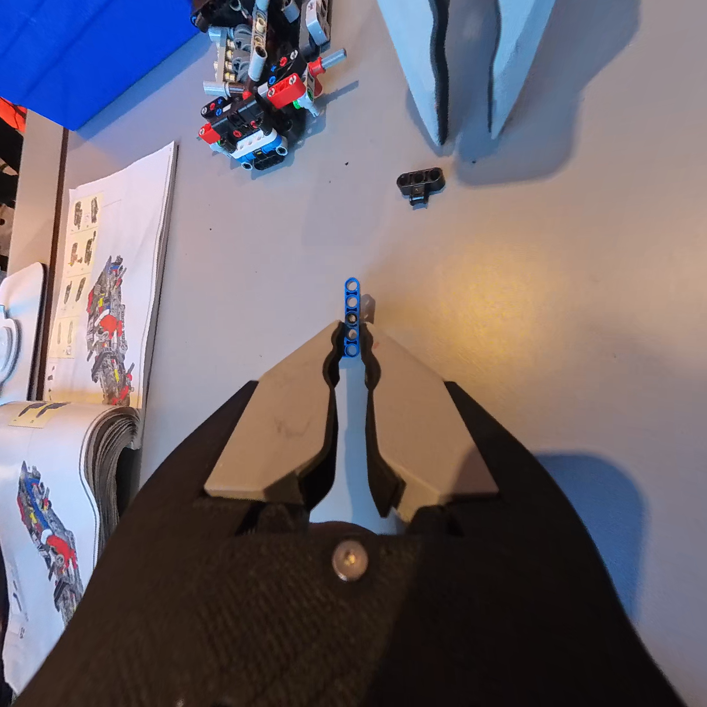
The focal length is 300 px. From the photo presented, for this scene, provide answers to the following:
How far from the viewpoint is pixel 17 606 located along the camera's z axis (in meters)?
0.290

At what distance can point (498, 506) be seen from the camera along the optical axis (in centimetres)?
6.2

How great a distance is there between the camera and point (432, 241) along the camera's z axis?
0.150 meters

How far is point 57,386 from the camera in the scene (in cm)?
31.4

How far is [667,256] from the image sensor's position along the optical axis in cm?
10.8

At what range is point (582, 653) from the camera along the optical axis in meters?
0.041

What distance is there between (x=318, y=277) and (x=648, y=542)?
0.602 ft

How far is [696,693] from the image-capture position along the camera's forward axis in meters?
0.093

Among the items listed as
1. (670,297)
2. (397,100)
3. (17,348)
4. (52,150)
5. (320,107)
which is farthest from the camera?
(52,150)

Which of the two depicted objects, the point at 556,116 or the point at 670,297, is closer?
the point at 670,297

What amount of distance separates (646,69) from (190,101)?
1.073 feet

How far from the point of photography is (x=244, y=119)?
0.183 meters

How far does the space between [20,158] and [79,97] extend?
7.172 ft

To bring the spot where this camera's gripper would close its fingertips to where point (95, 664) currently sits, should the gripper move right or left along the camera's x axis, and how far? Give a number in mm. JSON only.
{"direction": "left", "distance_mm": 34}

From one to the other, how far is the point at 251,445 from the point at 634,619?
0.465 ft

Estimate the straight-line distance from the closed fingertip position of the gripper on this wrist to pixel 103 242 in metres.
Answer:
0.323

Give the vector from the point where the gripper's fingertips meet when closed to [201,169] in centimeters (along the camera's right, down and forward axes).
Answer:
(-12.8, -14.0, 9.8)

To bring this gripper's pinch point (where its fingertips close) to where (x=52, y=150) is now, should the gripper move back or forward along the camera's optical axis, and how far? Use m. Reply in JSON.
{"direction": "forward", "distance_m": 0.271}

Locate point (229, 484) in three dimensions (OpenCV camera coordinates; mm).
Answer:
(-27, 29, 65)

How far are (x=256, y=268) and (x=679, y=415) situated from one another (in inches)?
8.76

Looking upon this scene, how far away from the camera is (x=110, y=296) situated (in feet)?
0.945

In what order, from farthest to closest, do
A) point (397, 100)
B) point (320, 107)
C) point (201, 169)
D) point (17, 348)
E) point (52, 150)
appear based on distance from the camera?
point (52, 150), point (17, 348), point (201, 169), point (320, 107), point (397, 100)

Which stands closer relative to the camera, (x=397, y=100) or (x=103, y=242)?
(x=397, y=100)

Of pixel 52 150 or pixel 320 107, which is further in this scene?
pixel 52 150

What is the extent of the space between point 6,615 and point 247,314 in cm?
44.2

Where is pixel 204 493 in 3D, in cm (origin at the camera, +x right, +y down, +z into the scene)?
(-3.2, 3.0, 6.4)

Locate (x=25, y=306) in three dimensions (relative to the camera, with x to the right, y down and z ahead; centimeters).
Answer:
(-43.0, -6.1, 38.9)
